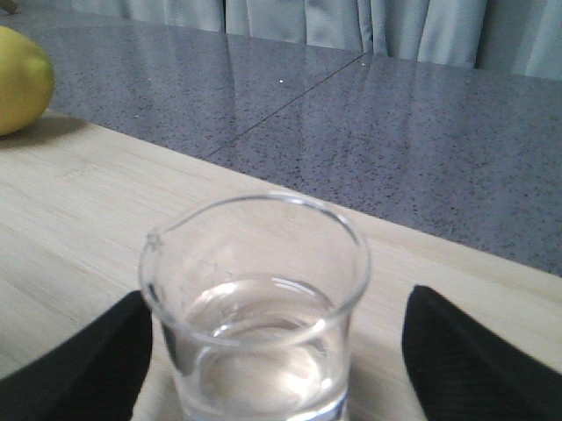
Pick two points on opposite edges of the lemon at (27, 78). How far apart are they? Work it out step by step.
Physical span ≈ 5.1 cm
Edge pixels: (27, 38), (27, 125)
Span in the image = 125 - 38 = 87 px
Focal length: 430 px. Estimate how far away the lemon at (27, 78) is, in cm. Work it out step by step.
Distance from the camera = focal length × physical span / span in the image = 430 × 5.1 / 87 = 25.2 cm
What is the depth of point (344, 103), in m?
0.372
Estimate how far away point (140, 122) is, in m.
0.338
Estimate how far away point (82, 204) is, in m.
0.211
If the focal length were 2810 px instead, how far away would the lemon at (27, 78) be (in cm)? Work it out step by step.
Distance from the camera = focal length × physical span / span in the image = 2810 × 5.1 / 87 = 164.7 cm
